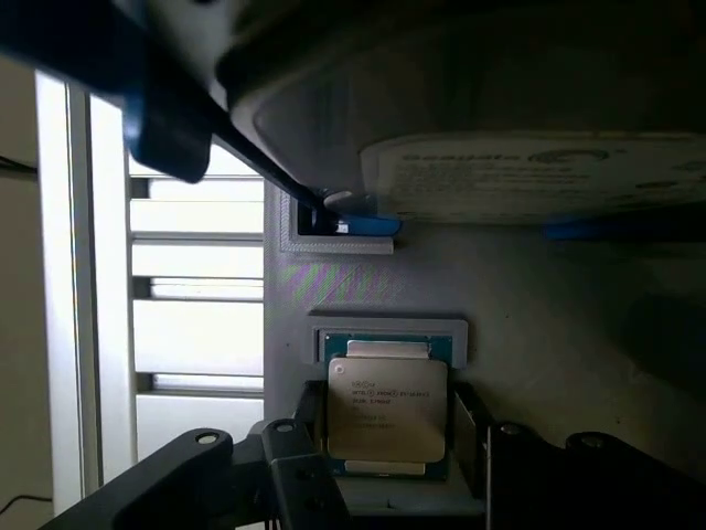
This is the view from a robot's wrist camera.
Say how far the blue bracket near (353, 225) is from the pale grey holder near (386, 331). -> approx 3.9 cm
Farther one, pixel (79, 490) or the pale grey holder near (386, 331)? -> Pixel (79, 490) lies farther out.
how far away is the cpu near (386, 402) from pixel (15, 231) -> Somewhere around 117.6 cm.
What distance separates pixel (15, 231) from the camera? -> I'd estimate 100.2 cm.
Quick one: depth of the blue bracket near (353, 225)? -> Around 15.2 cm.
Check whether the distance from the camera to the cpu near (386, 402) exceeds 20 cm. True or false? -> false
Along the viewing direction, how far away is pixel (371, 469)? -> Roughly 15.1 cm.
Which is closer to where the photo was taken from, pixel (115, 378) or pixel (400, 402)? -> Pretty sure it's pixel (400, 402).
